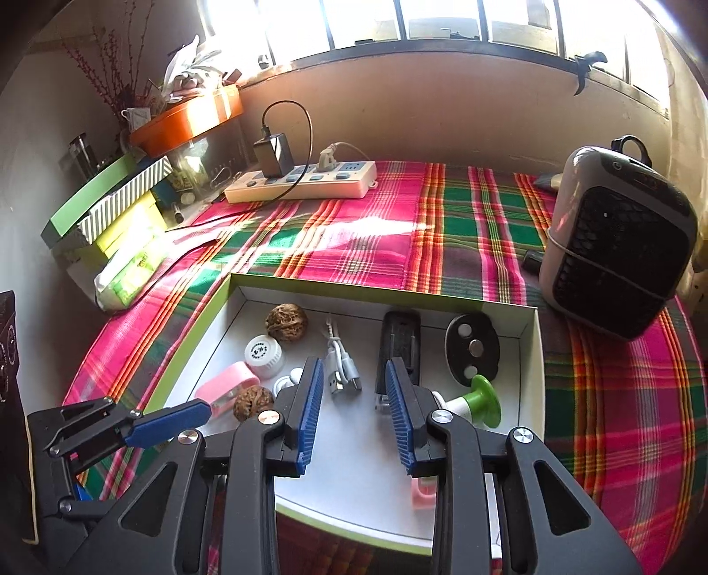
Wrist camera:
Can you tell how far the white power strip at (305, 182) is from the camera?
Answer:
Depth: 35.5 centimeters.
how far is the black charger at (275, 155) from the white power strip at (305, 182) in real life
Answer:
My estimate is 7.1 centimeters.
Distance of the orange tray at (186, 120) relative to the plaid cloth at (465, 239)?
Answer:
It comes to 50.5 centimeters.
How far back from the lens is the black charger at (275, 155)?
Answer:
That's 35.6 centimeters.
I'd like the distance from the camera to the plaid cloth at (465, 239).
Answer:
The depth is 25.5 centimeters.
